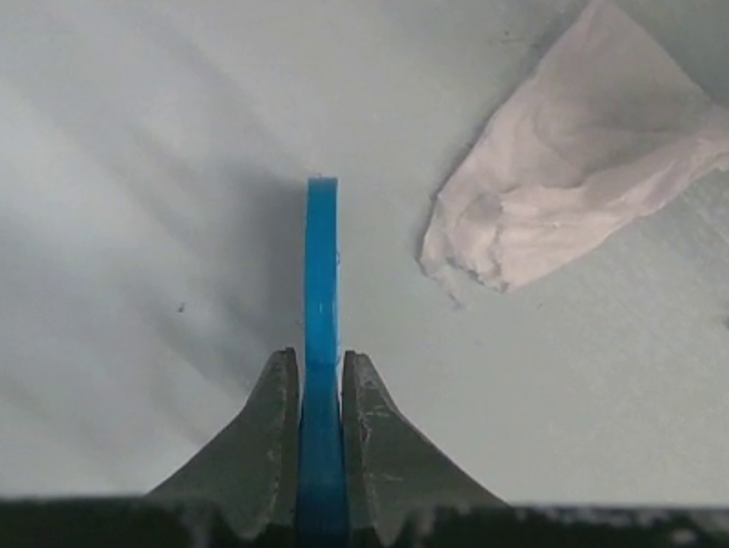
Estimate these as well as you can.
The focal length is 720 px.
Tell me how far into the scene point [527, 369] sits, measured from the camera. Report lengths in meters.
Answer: 0.261 meters
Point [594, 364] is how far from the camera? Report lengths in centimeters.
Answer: 26.3 centimeters
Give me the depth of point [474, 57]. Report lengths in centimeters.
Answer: 24.1 centimeters
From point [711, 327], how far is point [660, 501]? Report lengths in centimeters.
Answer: 6.9 centimeters
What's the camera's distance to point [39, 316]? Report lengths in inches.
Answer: 9.7 inches
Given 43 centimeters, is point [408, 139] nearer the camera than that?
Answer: Yep
